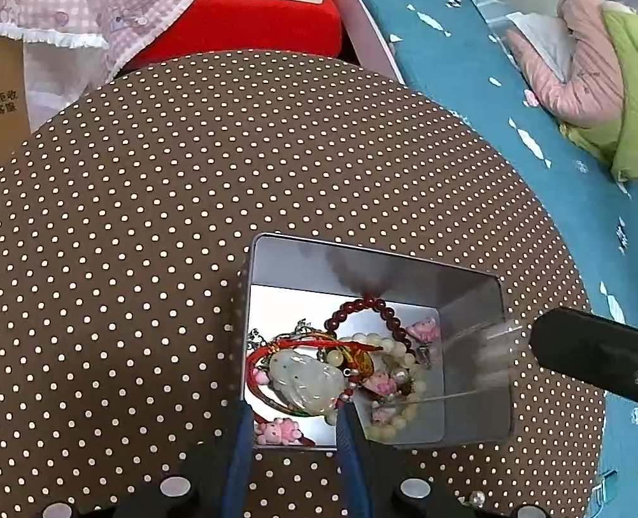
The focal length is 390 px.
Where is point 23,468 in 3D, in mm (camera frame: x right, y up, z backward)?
(-160, -107, -142)

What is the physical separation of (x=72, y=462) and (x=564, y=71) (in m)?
1.450

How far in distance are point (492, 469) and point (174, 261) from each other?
257mm

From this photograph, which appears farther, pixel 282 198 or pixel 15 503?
pixel 282 198

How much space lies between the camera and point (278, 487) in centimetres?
18.5

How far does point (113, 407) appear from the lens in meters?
0.175

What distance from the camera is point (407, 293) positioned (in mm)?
236

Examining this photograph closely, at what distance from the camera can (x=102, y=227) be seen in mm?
214

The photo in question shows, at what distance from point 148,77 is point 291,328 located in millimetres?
233

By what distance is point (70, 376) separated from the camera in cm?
17.4

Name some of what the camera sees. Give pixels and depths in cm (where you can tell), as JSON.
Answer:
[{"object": "small pearl bead", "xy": [477, 499]}, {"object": "silver metal tin", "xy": [468, 352], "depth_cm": 21.7}, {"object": "teal bed", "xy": [516, 116], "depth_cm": 95.5}, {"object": "round brown polka-dot table", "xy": [141, 237], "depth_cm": 22.0}, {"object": "dark red bead bracelet", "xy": [360, 306]}]

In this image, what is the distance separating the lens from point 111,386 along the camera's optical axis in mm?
180

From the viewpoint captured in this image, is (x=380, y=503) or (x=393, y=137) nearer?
(x=380, y=503)

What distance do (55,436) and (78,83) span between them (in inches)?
30.72

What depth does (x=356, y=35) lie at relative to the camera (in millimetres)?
1063

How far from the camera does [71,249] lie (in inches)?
7.96

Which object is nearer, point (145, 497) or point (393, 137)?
point (145, 497)

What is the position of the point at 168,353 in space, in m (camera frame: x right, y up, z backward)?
(-0.082, -0.050, -0.197)
